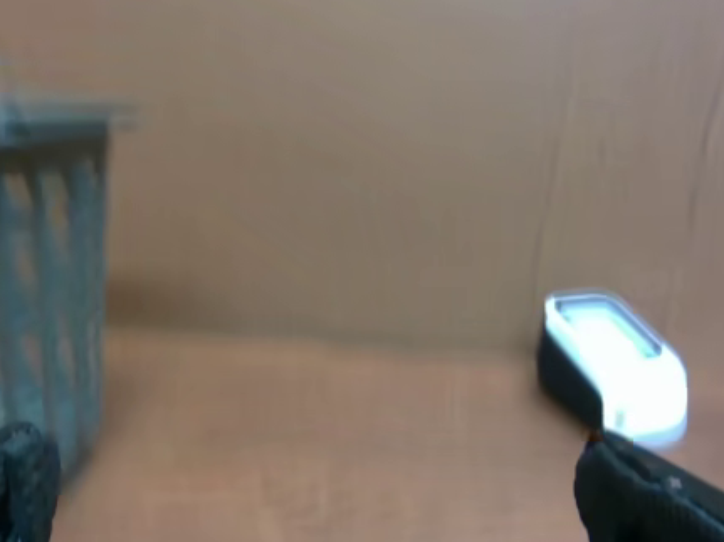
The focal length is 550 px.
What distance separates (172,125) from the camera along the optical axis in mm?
600

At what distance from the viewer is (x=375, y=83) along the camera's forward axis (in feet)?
1.880

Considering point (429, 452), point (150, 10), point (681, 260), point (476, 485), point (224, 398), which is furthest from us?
point (681, 260)

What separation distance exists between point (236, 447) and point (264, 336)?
0.199 meters

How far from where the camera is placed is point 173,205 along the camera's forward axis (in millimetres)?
633

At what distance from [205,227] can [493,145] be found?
339mm

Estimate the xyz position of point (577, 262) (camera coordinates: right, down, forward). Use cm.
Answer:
(23.8, -1.0, 63.2)

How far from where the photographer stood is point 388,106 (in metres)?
0.581

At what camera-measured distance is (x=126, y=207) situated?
25.08 inches

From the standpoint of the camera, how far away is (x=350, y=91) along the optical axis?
57.7cm

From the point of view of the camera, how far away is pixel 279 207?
0.627 meters

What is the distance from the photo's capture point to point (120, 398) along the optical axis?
1.598 feet

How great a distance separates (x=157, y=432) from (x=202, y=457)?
0.054 m

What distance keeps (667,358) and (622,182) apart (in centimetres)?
19.7

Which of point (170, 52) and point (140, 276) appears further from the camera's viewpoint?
point (140, 276)

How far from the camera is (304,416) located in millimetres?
480

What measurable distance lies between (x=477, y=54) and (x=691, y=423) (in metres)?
0.395

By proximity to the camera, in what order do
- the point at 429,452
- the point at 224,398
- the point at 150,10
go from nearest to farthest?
the point at 429,452 < the point at 224,398 < the point at 150,10

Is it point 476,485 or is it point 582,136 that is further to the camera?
point 582,136

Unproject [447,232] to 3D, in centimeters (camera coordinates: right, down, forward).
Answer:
(9.5, -4.4, 62.7)

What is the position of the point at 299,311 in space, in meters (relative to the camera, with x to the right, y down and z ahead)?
(-0.078, 0.050, 0.671)

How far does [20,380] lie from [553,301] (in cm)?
46.2

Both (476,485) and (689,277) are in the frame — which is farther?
(689,277)
